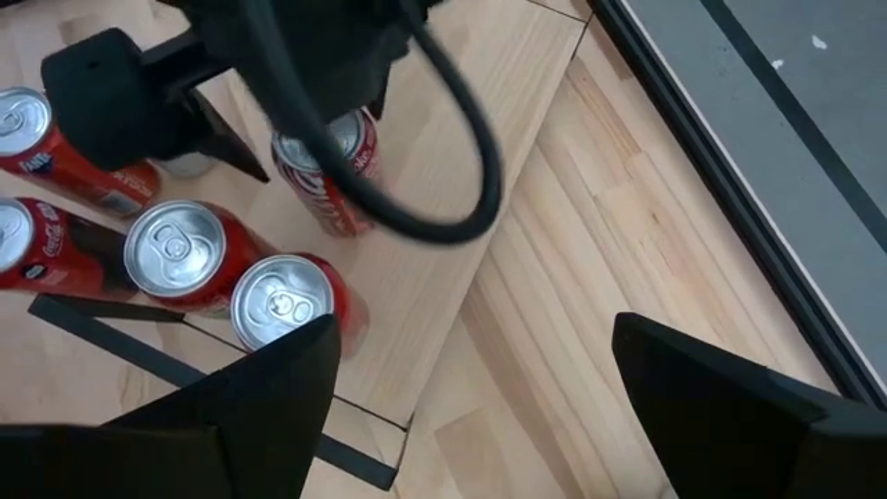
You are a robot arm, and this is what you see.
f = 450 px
does the gripper need to shift left to line up with the red cola can at [191, 250]
Return JSON.
Answer: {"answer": true}
